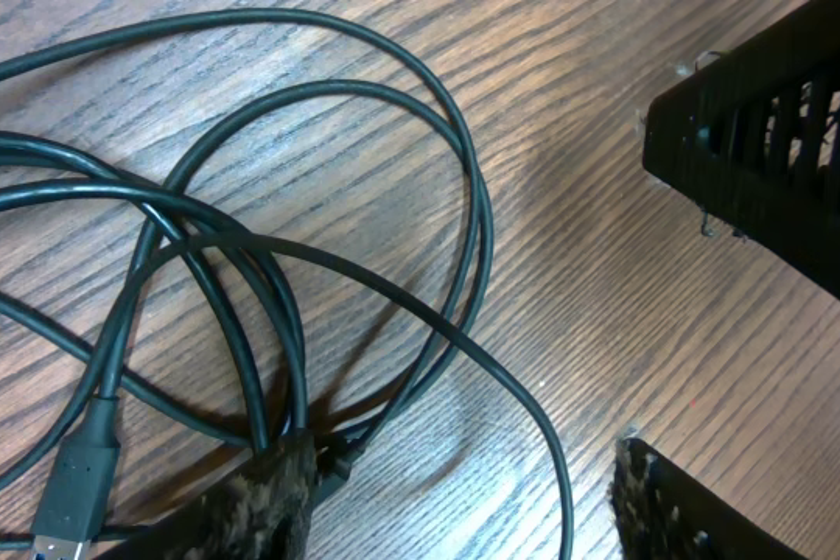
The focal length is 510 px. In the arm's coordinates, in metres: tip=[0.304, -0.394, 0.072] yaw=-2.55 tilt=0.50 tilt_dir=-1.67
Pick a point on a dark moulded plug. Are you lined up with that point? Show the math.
Dark moulded plug: at (80, 476)
Where the gripper would land: (393, 364)
Gap right in the image ≈ -0.086 m
Gap up in the image ≈ -0.022 m
Image right, in the arm's axes = (cos(yaw), sin(yaw)) = (cos(-2.55), sin(-2.55)) = (-0.830, -0.558)
Image up, in the arm's axes = (-sin(yaw), cos(yaw)) = (0.558, -0.830)
Move = gap right * image right + gap up * image up = -0.086 * (-0.830, -0.558) + (-0.022) * (0.558, -0.830) = (0.059, 0.066) m
Target = tip + move = (0.304, -0.394) + (0.059, 0.066) = (0.363, -0.328) m
Distance to move = sqrt(0.059^2 + 0.066^2) = 0.089 m
Lined up (within 0.02 m)? 0.089 >= 0.02, so no
